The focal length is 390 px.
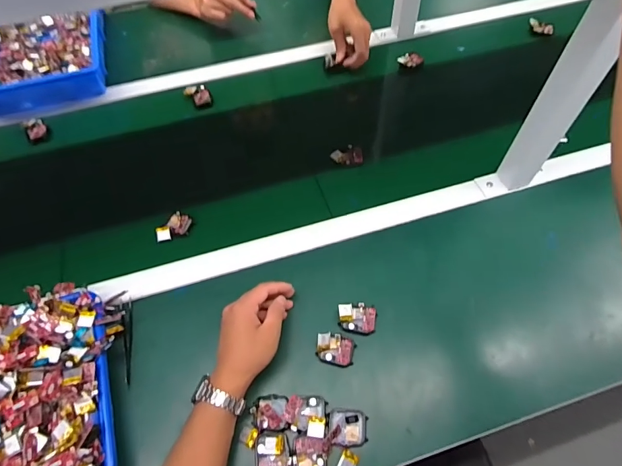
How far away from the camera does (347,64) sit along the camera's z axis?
0.76 meters

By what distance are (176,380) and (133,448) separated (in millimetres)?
86

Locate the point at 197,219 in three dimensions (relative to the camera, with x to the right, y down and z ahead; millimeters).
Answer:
(-175, -21, 613)

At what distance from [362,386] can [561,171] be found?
442 millimetres

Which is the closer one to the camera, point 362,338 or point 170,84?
point 362,338

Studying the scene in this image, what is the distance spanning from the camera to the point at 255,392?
1.572 feet

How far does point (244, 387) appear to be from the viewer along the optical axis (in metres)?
0.45

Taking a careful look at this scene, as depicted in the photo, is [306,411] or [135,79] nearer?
[306,411]

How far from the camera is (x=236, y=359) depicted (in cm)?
45.2

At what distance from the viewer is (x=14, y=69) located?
78.2 centimetres

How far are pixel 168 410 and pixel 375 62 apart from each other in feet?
2.58

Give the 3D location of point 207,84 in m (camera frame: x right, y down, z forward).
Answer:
(-0.197, -0.284, 0.757)

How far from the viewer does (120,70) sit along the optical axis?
0.81m

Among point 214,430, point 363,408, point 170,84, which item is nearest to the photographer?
point 214,430

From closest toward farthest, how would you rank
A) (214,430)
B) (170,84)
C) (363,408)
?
(214,430) < (363,408) < (170,84)

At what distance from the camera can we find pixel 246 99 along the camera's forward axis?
791 millimetres

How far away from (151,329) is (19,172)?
609 mm

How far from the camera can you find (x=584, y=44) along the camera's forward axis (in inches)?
17.14

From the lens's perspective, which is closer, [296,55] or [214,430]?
[214,430]

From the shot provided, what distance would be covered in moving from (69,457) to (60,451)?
1.0 cm

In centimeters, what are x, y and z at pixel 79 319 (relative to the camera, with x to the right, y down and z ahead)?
(-29.2, 10.9, 50.3)

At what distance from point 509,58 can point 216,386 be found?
904 millimetres

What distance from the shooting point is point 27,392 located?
430 mm
